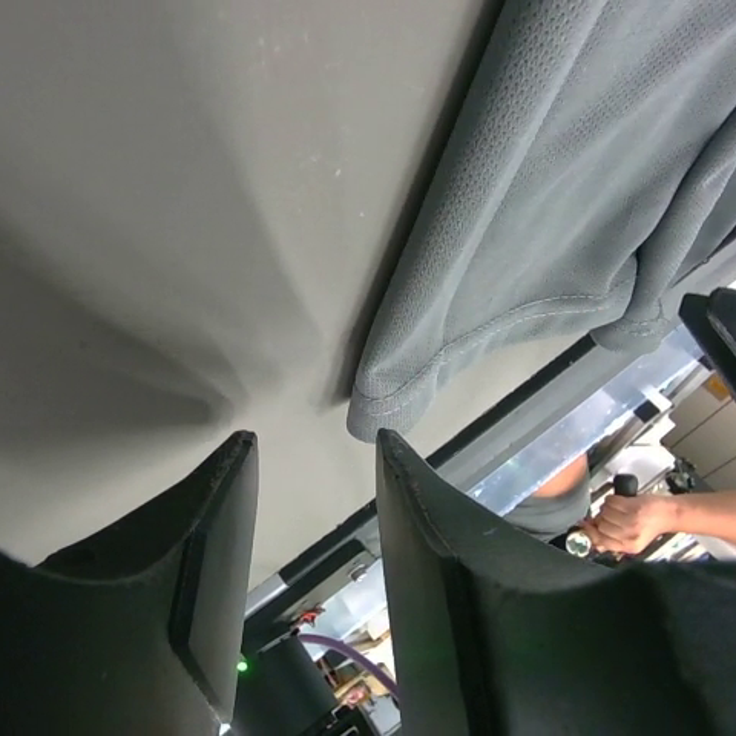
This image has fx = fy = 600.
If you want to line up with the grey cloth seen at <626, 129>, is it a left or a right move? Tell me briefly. Should be right.
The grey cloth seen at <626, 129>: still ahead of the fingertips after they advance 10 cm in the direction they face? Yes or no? no
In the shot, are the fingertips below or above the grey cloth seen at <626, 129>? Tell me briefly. The fingertips appear below the grey cloth seen at <626, 129> in the shot.
